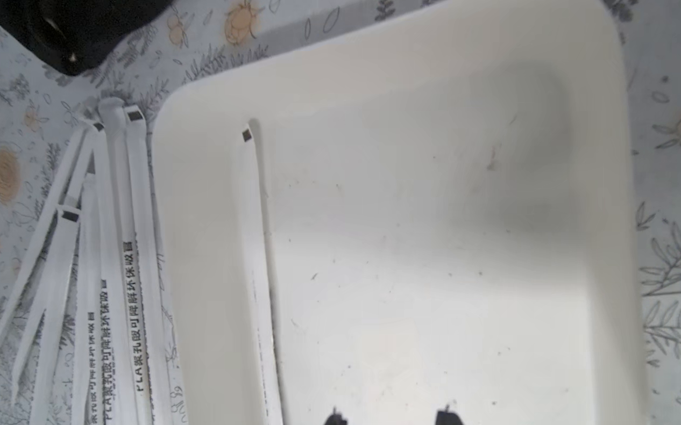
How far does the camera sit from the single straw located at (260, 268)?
Around 0.197 m

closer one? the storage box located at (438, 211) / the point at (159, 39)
The storage box located at (438, 211)

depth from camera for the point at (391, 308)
Around 0.167 m

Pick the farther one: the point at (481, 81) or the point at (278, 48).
The point at (278, 48)

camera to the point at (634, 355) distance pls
Around 0.124 m

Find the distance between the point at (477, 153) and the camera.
Around 0.147 m

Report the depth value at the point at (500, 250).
Around 0.144 m

